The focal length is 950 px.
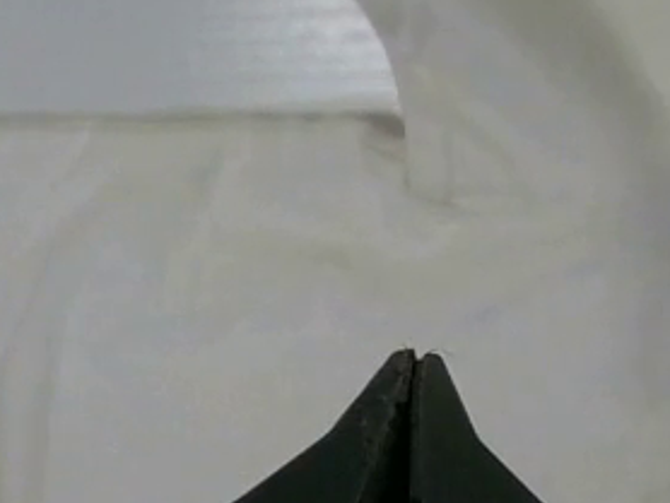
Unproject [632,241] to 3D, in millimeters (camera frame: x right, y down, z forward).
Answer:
(69, -2, 213)

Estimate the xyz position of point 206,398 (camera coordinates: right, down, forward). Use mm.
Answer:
(-38, 44, 292)

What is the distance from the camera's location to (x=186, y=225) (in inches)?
10.86

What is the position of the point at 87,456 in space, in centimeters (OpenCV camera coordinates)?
(-8.1, 6.8, 32.5)

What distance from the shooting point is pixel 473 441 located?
0.108 meters

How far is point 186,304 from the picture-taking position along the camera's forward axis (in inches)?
11.21

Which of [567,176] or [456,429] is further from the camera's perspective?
[567,176]

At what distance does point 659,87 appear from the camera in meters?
0.200

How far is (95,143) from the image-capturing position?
0.283 meters

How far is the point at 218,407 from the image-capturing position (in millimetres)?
291

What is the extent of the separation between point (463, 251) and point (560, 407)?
4.7cm

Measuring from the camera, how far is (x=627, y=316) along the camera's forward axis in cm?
22.0

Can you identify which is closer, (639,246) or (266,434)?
(639,246)

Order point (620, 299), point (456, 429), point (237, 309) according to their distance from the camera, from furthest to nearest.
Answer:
point (237, 309) > point (620, 299) > point (456, 429)

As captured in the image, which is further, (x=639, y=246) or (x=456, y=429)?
(x=639, y=246)

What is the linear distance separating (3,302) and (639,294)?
206 mm

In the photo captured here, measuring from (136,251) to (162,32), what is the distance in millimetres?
66

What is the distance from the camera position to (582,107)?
0.209m

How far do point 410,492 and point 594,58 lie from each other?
139mm

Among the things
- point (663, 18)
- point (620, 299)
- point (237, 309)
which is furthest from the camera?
point (237, 309)

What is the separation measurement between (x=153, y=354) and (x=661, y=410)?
6.02 inches

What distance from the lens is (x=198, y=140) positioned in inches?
10.43

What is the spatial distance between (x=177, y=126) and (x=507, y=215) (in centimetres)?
9.7
